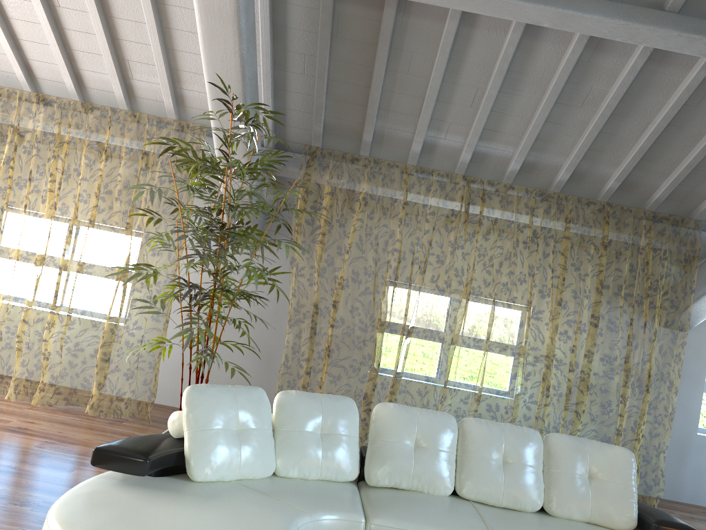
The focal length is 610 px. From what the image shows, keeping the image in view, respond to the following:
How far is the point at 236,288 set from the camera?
13.9 ft

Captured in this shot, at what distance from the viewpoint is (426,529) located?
108 inches

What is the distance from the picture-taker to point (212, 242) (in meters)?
6.05

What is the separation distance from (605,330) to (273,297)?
6.75 metres

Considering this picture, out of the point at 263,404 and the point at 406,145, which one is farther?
the point at 406,145

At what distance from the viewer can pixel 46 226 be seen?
62.0ft

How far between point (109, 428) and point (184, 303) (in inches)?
61.2

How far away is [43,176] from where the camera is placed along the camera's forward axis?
13054 millimetres

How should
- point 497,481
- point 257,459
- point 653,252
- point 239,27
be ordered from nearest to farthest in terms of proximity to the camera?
point 257,459
point 497,481
point 239,27
point 653,252

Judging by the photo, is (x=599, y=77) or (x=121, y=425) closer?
(x=599, y=77)

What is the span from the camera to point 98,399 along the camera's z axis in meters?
11.5

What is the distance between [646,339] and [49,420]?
29.4ft

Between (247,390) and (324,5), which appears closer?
(247,390)

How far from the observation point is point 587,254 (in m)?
10.7

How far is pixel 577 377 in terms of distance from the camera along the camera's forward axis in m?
10.0

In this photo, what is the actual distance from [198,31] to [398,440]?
275cm

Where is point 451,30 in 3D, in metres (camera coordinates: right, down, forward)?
(0.66, -1.59, 4.13)

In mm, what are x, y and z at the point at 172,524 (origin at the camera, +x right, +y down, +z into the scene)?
(-656, 938, 2216)

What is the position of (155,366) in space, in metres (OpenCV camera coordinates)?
(-3.34, 1.71, 10.33)

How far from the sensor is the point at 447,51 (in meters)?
4.28

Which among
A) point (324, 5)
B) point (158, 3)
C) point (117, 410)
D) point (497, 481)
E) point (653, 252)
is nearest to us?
point (497, 481)

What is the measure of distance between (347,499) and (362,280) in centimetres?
844

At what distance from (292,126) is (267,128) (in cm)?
109
